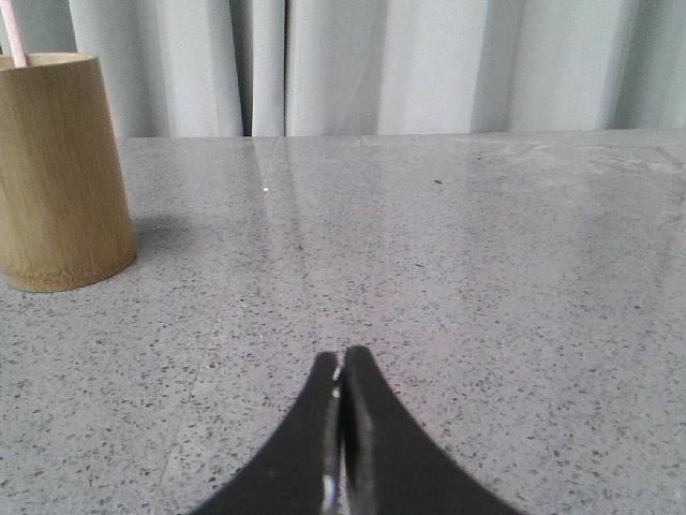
The real-world distance between point <286, 401> and point <73, 271> is approximately 169 mm.
Out of the bamboo cylinder at <63, 173> and point <654, 483>, closest to the camera is point <654, 483>.
Behind point <73, 271>, at a greater camera distance, sits point <279, 250>, by 52 mm.
Point <130, 37> lies at roughly 640 mm from the camera.
Going straight from the bamboo cylinder at <63, 173> to point <637, 69> covers 667 mm.
The depth of point <286, 401> is 232 mm.
